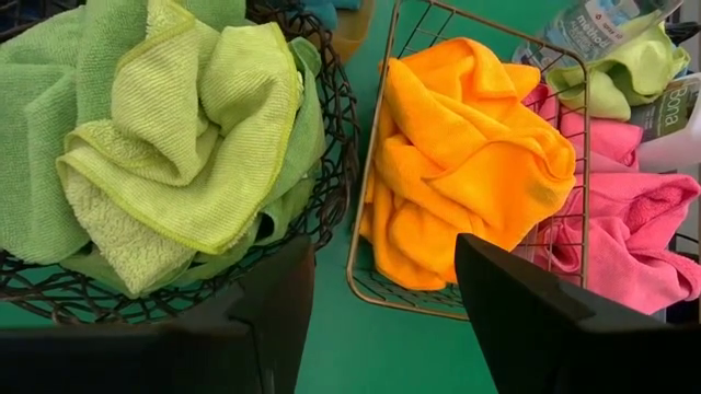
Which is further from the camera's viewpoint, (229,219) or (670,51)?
(670,51)

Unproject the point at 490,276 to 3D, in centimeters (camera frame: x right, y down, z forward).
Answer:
(3.3, 1.9, 8.3)

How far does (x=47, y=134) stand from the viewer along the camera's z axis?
0.214 metres

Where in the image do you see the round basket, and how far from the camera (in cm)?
(329,197), 31.9 cm

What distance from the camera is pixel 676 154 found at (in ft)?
1.389

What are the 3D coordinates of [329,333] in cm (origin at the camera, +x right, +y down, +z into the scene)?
(-2.1, 14.4, 37.3)

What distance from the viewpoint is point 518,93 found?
367mm

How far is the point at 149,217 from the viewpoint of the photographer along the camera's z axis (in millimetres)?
211

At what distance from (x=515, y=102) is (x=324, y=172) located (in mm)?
199

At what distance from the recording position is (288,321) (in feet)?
0.255

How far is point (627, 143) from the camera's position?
1.428 feet

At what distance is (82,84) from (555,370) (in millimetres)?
268

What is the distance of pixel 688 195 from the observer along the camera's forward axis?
1.348 ft

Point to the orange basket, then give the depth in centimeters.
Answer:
(379, 284), 39.3 centimeters

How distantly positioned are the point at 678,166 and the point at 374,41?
412 millimetres

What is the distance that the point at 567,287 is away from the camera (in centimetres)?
7.0

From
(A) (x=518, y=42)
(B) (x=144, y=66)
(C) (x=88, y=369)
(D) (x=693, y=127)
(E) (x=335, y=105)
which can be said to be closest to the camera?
(C) (x=88, y=369)

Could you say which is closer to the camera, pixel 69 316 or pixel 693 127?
pixel 69 316

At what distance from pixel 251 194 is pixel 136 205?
68mm
